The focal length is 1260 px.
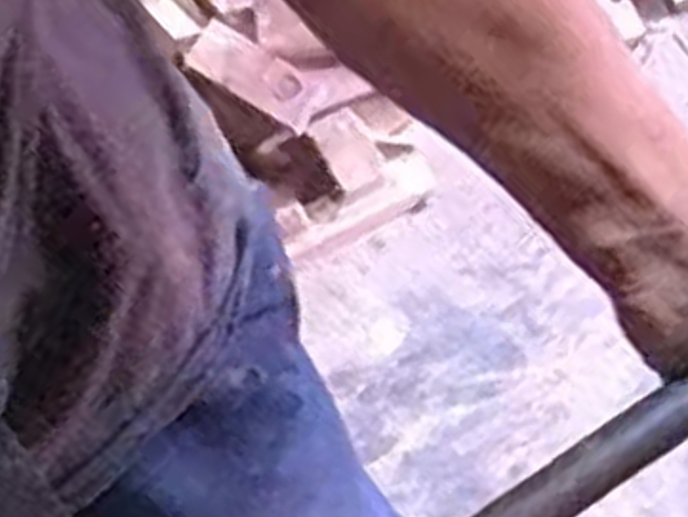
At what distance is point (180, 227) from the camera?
51.5cm

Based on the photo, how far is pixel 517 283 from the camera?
1388 mm

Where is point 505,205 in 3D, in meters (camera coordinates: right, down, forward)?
(0.181, -0.060, 1.408)

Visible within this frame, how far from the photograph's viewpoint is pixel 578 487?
0.518m

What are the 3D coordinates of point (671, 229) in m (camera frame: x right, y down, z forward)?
(0.121, -0.011, 0.457)

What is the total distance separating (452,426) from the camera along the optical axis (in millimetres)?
1319

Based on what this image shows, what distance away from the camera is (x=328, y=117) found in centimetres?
146.8

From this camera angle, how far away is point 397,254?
4.757 feet

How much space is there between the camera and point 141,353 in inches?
20.19

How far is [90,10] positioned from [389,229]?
985mm

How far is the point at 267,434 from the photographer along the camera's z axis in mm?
611

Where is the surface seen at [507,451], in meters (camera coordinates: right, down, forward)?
(0.168, 0.198, 1.284)

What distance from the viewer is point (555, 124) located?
0.427 meters
